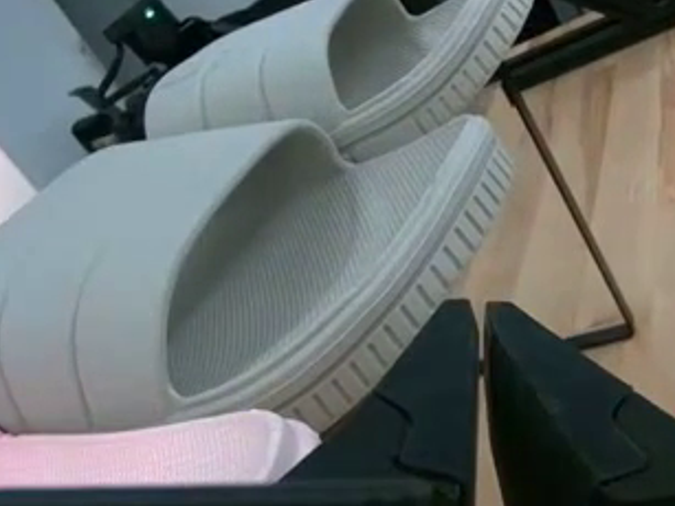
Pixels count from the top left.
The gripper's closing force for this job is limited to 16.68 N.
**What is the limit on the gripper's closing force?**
The closing force is limited to 16.68 N.

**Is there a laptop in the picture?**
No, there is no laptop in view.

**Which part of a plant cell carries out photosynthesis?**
The chloroplast

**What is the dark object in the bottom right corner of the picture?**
A black gripper jaw

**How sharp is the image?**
Slightly blurry and soft

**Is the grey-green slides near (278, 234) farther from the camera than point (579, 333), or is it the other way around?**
point (579, 333)

